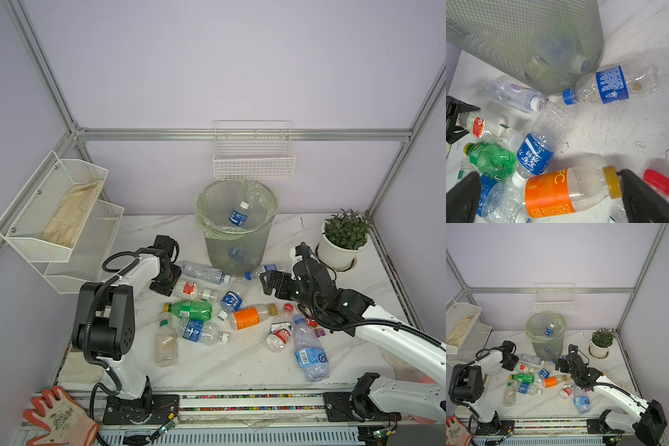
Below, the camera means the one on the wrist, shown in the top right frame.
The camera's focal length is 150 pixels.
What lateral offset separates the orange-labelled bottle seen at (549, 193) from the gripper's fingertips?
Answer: Right by 0.4 centimetres
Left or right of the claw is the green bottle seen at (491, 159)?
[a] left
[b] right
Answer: a
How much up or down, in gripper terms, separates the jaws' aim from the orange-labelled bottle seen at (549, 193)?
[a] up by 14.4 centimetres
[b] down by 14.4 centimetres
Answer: b
